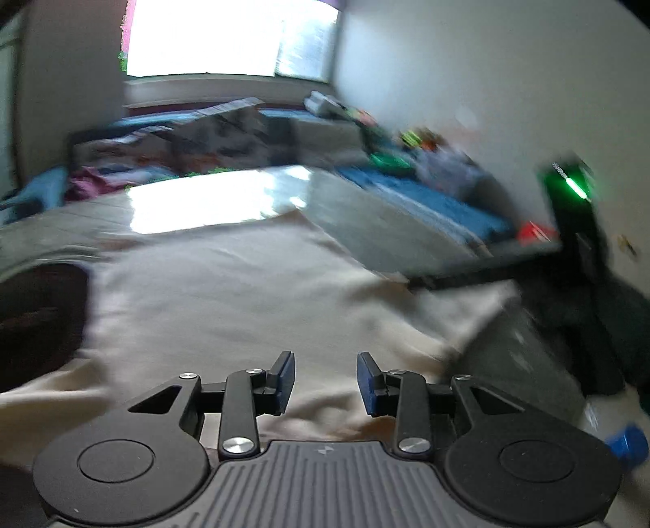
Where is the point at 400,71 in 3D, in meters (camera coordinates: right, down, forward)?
(0.634, -1.852, 2.072)

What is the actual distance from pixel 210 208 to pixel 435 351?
378 mm

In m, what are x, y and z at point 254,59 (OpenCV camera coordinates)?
(-0.682, -2.141, 2.202)

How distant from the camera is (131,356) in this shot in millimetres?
184

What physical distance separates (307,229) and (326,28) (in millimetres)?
3275

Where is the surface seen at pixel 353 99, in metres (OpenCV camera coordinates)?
(0.264, -1.852, 2.579)

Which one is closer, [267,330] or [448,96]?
[267,330]

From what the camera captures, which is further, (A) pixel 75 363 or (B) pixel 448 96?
(B) pixel 448 96

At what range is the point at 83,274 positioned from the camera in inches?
10.31

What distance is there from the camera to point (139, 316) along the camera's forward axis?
22.0 cm

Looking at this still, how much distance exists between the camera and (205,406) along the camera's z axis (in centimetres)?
8.9

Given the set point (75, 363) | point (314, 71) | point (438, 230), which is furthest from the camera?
point (314, 71)

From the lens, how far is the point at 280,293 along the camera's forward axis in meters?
0.278

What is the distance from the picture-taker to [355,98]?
100.89 inches

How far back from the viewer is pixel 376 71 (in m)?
2.255

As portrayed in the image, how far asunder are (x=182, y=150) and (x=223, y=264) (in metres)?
1.632

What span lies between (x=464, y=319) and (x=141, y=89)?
105.53 inches

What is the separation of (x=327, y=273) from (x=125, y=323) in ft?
0.668

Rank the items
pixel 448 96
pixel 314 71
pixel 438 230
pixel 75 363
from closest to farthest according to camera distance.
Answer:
pixel 75 363 → pixel 438 230 → pixel 448 96 → pixel 314 71

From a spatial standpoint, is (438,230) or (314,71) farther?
(314,71)

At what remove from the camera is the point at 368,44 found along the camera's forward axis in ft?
7.159

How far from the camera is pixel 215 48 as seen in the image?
193.0 centimetres

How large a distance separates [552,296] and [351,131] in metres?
2.346
